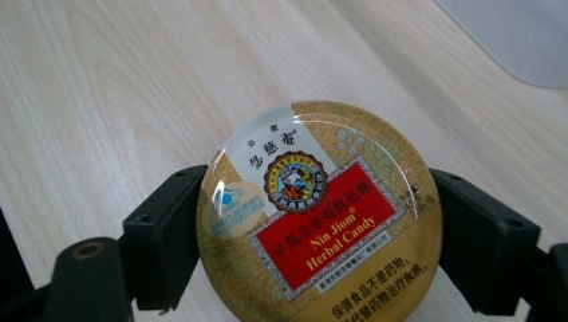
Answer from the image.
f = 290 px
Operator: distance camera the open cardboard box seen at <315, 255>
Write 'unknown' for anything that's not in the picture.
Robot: unknown
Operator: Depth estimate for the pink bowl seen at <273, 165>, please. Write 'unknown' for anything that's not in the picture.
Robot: unknown
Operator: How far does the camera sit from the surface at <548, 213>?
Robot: 12.6 cm
